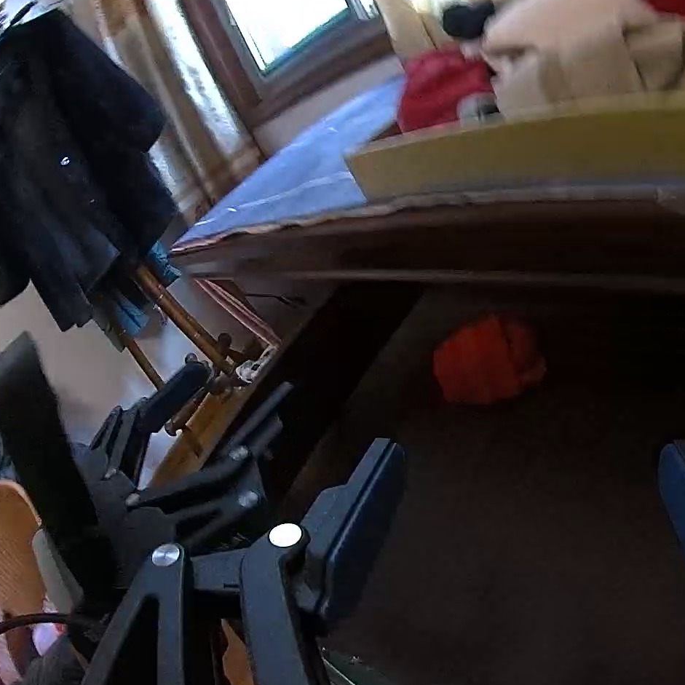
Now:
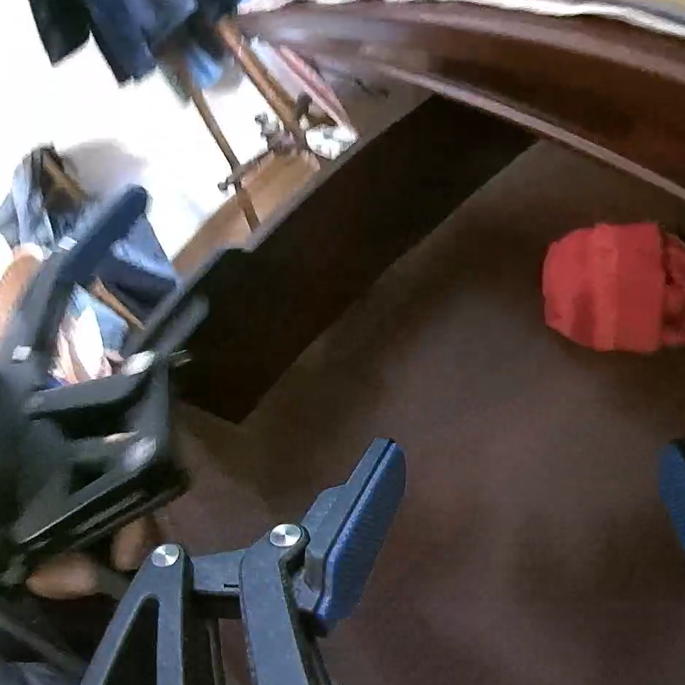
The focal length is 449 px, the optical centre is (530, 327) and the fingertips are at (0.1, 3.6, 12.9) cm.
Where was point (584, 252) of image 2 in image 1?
[455, 347]
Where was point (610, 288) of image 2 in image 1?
[477, 362]
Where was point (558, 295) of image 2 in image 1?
[448, 378]
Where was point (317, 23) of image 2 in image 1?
[248, 251]
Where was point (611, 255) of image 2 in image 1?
[471, 343]
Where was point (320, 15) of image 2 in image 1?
[251, 244]
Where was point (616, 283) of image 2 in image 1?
[480, 357]
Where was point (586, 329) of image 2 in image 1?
[471, 393]
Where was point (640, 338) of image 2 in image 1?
[506, 387]
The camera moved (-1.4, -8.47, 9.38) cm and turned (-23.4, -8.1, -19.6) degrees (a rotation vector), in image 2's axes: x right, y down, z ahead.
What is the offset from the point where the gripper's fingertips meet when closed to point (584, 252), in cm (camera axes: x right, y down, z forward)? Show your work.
Same point in image 1: (455, 347)
Lens distortion: small
Without the rotation = (455, 347) rotated by (23.4, 8.1, 19.6) degrees = (546, 143)
Disparity in y = 143 - 252 = -109 px
Pixels from centre = 143 - 327 = -184 px
Depth = (focal length * move down - pixels from centre * move ahead) / disparity = (449 * (-8.47) - (-184) * 9.38) / (-109) = (-3803.03 - (-1725.92)) / (-109) = -2077.11 / (-109) = 19.1 cm
Right of the camera = (x - centre x) * depth / focal length = (584 - 530) * 19.1 / 449 = 2.3 cm
Down from the camera = (y - centre y) * depth / focal length = (252 - 327) * 19.1 / 449 = -3.2 cm
Offset = (right, down, depth) - fingertips = (2.3, -3.2, 19.1) - (0.1, 3.6, 12.9) = (2.2, -6.8, 6.2) cm
Between the fingers? no
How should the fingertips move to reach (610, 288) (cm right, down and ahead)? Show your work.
Same point in image 1: (477, 362)
Lens distortion: small
Without the rotation = (477, 362) rotated by (23.4, 8.1, 19.6) degrees = (563, 167)
Disparity in y = 167 - 288 = -121 px
Pixels from centre = 167 - 327 = -160 px
Depth = (focal length * move down - pixels from centre * move ahead) / disparity = (449 * (-8.47) - (-160) * 9.38) / (-121) = (-3803.03 - (-1500.8)) / (-121) = -2302.23 / (-121) = 19.0 cm
Right of the camera = (x - centre x) * depth / focal length = (610 - 530) * 19.0 / 449 = 3.4 cm
Down from the camera = (y - centre y) * depth / focal length = (288 - 327) * 19.0 / 449 = -1.7 cm
Offset = (right, down, depth) - fingertips = (3.4, -1.7, 19.0) - (0.1, 3.6, 12.9) = (3.3, -5.3, 6.1) cm
Between the fingers? no
